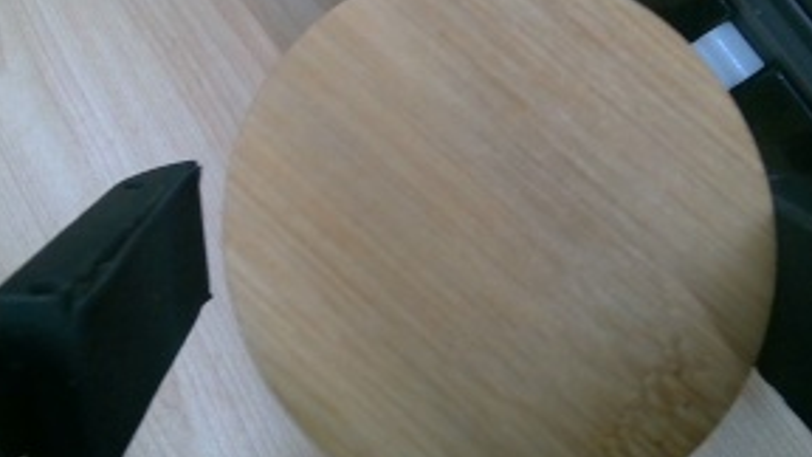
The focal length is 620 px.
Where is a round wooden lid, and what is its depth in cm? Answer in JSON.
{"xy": [500, 218], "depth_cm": 7.3}
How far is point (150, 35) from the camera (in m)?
0.236
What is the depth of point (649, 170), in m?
0.076
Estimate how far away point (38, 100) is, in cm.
22.7
